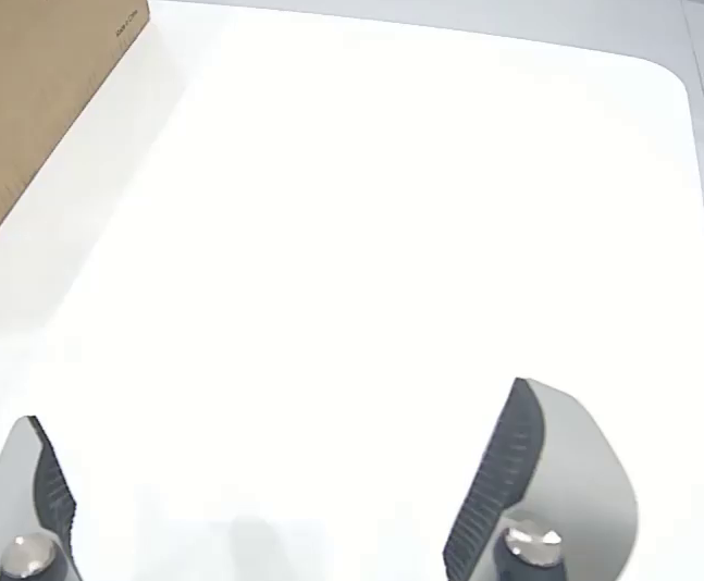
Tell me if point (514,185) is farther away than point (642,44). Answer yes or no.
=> no
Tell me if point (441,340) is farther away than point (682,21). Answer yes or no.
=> no
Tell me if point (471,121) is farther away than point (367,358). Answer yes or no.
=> yes
